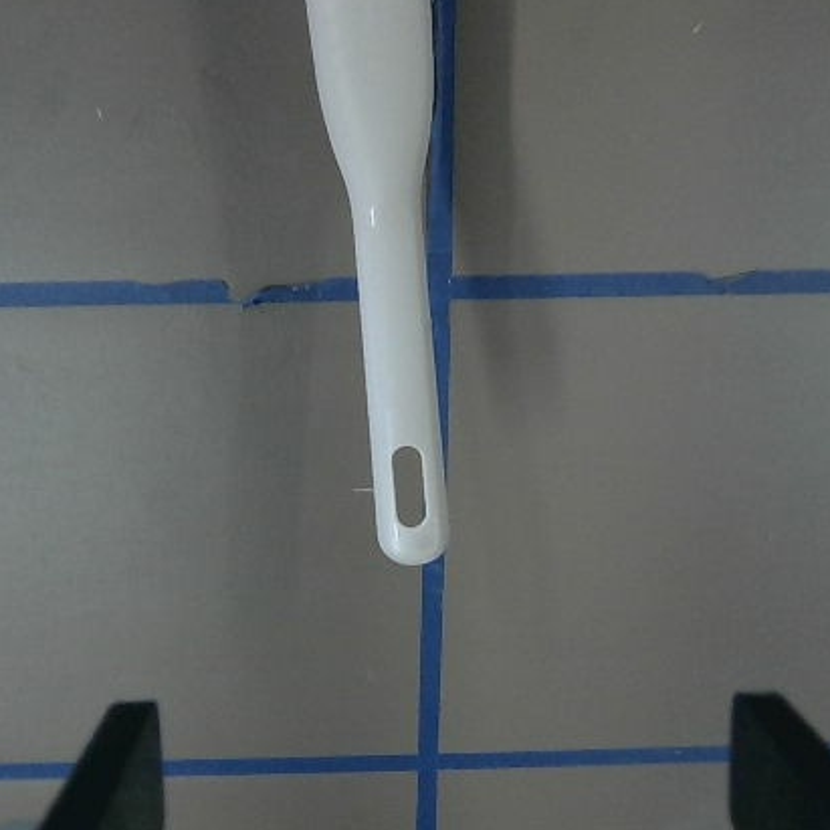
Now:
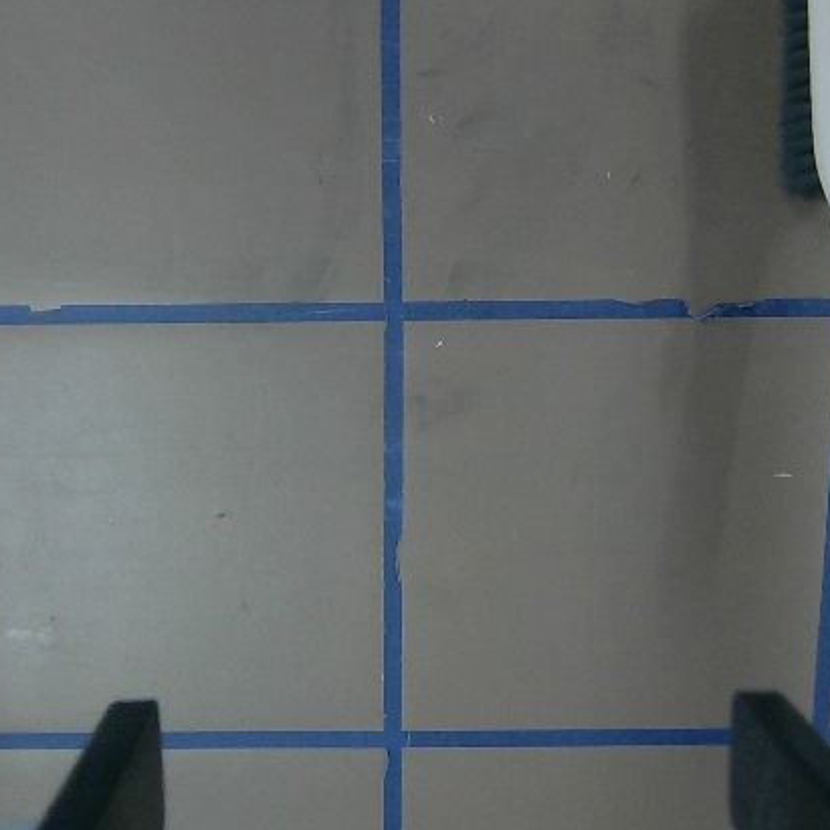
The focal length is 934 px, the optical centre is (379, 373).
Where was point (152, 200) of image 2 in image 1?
out of view
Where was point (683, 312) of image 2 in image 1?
[222, 295]
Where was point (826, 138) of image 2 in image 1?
[330, 84]
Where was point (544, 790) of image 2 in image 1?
hidden
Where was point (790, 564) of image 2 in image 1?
[383, 586]
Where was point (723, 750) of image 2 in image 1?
[321, 776]
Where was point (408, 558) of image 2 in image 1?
out of view
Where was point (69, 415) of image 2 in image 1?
out of view
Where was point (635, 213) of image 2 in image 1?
[143, 166]
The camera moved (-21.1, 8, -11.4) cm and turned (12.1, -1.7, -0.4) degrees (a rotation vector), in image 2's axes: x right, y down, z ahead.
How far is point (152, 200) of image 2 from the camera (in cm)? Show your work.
In image 1: out of view, so can't triangulate
Estimated depth ≈ 48.2 cm
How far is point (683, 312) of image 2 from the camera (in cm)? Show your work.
In image 1: (222, 295)
Lens distortion: small
With the camera's turn undone = (222, 295) rotated by (-12.1, 1.7, 0.4) degrees = (250, 492)
Disparity in x = 250 - 683 = -433 px
Pixels from centre = 250 - 379 = -129 px
Depth = (focal length · move right - pixels from centre · move ahead) / disparity = (934 · (-21.1) - (-129) · (-11.4)) / (-433) = (-19707.4 - 1470.6) / (-433) = -21178 / (-433) = 48.9 cm
